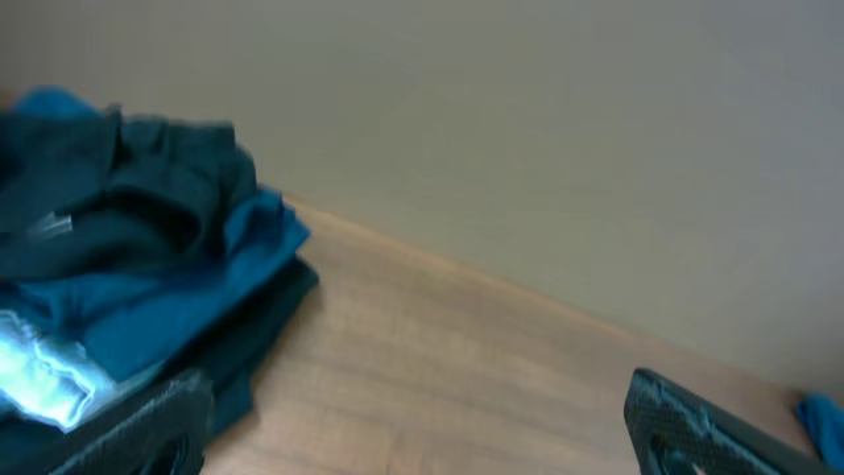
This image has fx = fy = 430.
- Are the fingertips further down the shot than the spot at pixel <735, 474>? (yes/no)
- No.
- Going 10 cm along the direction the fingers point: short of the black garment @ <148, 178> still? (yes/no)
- Yes.
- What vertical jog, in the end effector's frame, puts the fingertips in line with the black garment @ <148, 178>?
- 2.2 cm down.
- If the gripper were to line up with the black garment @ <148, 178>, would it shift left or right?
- Left.
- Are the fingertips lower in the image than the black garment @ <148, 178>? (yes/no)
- Yes.
